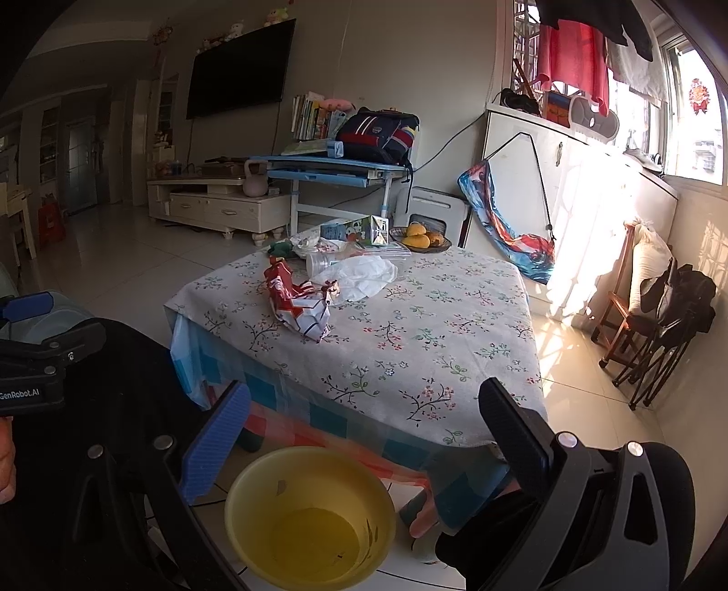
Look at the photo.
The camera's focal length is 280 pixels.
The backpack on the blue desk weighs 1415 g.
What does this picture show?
It shows a living area with a flower-patterned tablecloth on a cluttered table and a yellow basin on the floor, seen from between black gripper arms.
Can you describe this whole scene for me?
This is a sunlit home interior with a table covered in a floral cloth, holding a crumpled red and white wrapper, clear plastic bags and a dish of yellow-orange fruit. A yellow basin sits on the floor in front of it, between the jaws of black grippers. Behind are a wall-mounted TV, a low cabinet, a blue desk with a backpack and books, and clothes hanging by a bright window.
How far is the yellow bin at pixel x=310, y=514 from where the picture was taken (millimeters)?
434 mm
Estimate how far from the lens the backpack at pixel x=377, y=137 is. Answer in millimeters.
1047 mm
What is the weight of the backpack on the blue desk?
The backpack weighs 1415 g.
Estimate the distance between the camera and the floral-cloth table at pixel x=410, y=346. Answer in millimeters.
306 mm
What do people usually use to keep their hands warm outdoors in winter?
Gloves or mittens
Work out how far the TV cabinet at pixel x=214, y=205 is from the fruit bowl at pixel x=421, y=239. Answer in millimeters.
1657 mm
